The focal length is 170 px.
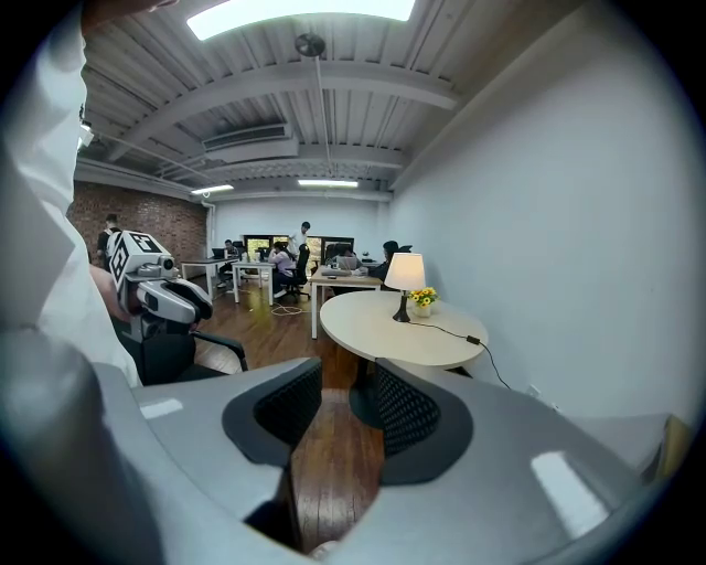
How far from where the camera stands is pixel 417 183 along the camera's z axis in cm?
226.8

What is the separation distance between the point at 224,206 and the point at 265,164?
6.213 ft

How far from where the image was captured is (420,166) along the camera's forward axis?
2.094m

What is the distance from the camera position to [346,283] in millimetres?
1728

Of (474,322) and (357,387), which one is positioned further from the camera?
(357,387)

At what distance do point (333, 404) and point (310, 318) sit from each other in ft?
4.884

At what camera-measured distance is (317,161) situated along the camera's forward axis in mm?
2426

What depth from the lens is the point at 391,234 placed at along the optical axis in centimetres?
363.5

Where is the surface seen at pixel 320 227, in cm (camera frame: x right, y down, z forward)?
(-83.4, -126.5, 398.2)

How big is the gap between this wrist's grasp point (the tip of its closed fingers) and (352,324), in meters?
0.728

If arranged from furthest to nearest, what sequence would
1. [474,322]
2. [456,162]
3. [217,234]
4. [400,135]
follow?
[217,234]
[400,135]
[456,162]
[474,322]

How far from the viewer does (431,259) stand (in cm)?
197.9

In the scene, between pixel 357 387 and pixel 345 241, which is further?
pixel 345 241

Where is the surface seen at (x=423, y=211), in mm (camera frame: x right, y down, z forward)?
(983, -959, 2166)

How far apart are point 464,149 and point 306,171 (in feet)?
10.471

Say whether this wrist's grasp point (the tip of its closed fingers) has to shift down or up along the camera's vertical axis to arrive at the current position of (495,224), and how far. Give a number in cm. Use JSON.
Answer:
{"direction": "up", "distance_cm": 46.0}

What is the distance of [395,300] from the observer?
1.233 metres

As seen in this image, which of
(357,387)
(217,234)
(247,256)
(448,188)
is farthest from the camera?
(217,234)

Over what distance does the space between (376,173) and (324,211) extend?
4.977 feet

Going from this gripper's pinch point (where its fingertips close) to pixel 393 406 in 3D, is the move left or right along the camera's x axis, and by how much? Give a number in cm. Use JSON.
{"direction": "right", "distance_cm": 3.1}

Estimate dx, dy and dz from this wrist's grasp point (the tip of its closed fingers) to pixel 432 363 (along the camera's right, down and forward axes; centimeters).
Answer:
(29.4, 25.6, 42.4)

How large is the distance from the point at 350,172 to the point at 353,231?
1391 millimetres

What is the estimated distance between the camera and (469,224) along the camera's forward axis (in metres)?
1.292

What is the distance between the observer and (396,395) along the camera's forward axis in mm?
82

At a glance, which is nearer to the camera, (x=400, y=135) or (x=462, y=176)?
(x=462, y=176)

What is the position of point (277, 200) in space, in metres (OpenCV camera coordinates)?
(-1.915, -1.962, 3.712)

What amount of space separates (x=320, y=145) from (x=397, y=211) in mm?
1908
